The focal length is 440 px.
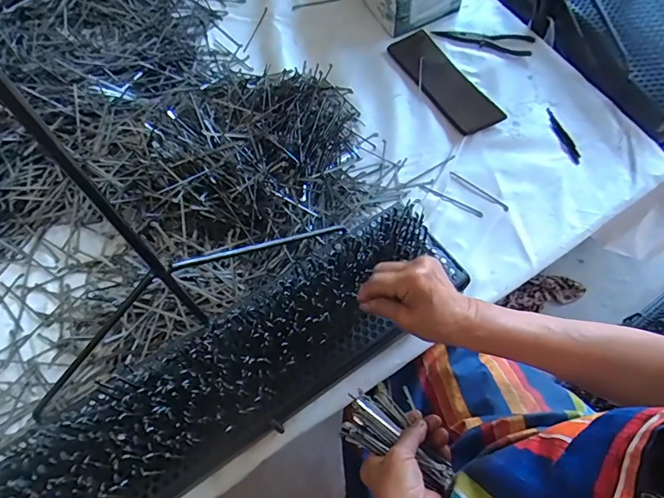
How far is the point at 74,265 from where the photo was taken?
66.6 centimetres

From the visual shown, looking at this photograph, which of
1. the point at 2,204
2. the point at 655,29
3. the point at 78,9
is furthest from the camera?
the point at 78,9

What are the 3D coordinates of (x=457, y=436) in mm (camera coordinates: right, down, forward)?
(158, 237, 549)

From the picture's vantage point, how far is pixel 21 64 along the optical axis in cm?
78.2

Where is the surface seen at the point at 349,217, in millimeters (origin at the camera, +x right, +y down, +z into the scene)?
(28, -50, 687)

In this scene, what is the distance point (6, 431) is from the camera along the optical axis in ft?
1.836

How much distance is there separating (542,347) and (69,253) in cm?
66.3

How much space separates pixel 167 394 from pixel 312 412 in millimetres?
192

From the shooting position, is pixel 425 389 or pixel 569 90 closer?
pixel 425 389

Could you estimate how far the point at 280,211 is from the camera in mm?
639

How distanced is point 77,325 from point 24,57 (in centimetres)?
52.1

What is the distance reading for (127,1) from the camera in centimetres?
90.8

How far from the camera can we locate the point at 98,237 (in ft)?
2.233

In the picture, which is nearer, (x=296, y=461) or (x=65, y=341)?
(x=65, y=341)

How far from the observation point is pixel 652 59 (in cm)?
72.8

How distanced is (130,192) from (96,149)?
0.346 feet

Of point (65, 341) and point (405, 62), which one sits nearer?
point (65, 341)

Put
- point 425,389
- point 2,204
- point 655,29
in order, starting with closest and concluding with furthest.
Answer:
point 425,389
point 2,204
point 655,29

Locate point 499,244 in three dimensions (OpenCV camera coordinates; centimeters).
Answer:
(25.7, -0.8, 66.6)

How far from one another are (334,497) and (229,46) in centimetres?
97.7

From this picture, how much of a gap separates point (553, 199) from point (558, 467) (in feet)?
1.743

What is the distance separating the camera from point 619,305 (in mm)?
1212

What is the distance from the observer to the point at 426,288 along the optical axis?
0.413 metres
